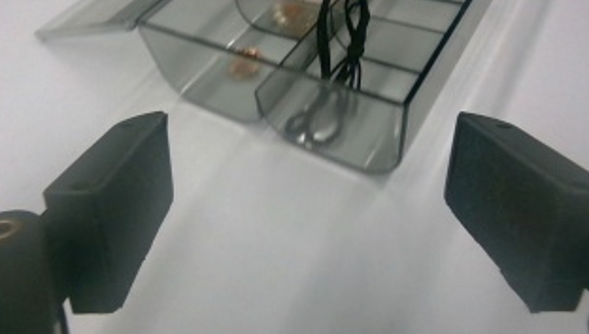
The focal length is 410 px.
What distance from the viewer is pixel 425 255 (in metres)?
0.14

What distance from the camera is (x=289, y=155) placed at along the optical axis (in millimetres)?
174

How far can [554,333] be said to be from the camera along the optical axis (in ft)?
0.40

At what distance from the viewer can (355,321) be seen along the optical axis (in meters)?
0.13

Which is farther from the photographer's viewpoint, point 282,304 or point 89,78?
point 89,78

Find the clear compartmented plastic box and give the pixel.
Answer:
(327,42)

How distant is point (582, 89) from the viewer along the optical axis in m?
0.17

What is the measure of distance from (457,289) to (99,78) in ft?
0.68

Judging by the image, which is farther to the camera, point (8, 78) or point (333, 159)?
point (8, 78)

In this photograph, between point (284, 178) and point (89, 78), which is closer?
point (284, 178)

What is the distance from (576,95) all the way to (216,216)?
0.512 feet

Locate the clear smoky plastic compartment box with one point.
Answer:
[374,63]

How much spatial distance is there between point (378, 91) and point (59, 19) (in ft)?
0.73

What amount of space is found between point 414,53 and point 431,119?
0.04 m

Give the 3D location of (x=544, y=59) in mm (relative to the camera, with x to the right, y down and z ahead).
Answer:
(113, -49, 186)

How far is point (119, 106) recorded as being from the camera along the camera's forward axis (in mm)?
208

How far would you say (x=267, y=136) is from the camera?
0.597 ft

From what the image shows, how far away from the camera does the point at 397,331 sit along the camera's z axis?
128 millimetres

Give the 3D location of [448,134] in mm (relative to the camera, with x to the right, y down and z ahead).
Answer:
(63, -13, 169)
